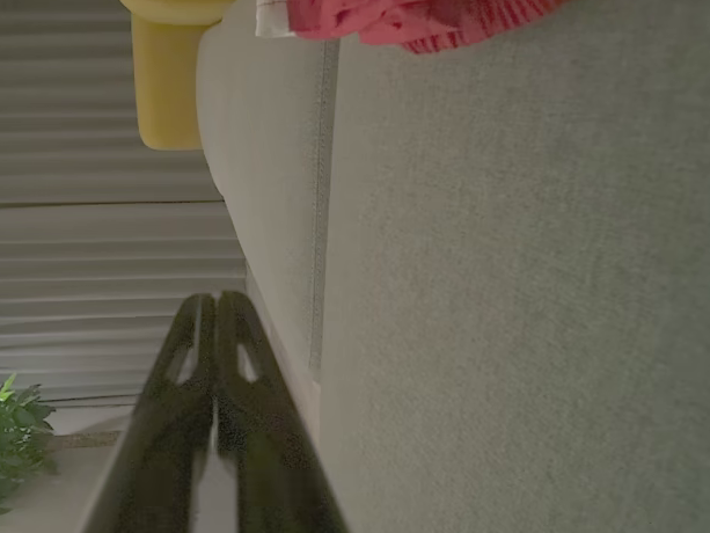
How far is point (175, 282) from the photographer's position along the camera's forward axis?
12.754 feet

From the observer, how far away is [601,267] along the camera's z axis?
172 millimetres

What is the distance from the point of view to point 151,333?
12.820 ft

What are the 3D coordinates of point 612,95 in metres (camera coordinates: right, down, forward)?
(0.064, -0.044, 0.166)

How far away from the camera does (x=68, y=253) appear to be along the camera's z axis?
3570 mm

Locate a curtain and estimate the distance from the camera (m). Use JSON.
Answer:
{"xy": [72, 185], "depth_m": 3.454}

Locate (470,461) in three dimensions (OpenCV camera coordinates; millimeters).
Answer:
(42, 74, 233)

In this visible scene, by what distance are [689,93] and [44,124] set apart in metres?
3.823

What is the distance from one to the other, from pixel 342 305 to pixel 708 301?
25.2 centimetres

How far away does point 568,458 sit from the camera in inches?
7.36

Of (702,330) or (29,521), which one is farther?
(29,521)

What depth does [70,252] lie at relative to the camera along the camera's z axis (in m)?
3.573

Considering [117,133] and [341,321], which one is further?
[117,133]

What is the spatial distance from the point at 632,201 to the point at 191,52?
2.777m

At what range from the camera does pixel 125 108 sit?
3425 mm

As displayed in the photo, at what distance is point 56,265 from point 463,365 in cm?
391.8

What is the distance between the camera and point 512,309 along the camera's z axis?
0.678 feet

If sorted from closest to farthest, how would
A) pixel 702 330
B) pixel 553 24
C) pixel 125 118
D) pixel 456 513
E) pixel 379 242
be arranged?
pixel 702 330 → pixel 553 24 → pixel 456 513 → pixel 379 242 → pixel 125 118
